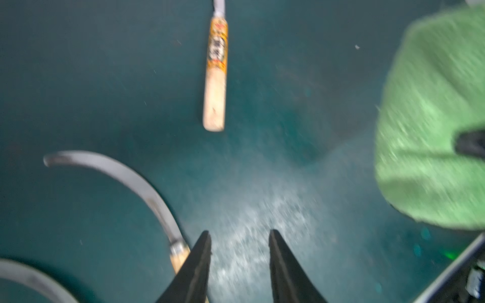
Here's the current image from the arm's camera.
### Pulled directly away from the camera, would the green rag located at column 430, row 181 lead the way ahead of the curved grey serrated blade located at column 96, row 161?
no

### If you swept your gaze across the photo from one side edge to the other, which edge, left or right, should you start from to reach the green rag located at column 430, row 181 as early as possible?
right

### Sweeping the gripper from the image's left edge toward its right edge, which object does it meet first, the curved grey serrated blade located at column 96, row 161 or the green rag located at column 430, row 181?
the curved grey serrated blade

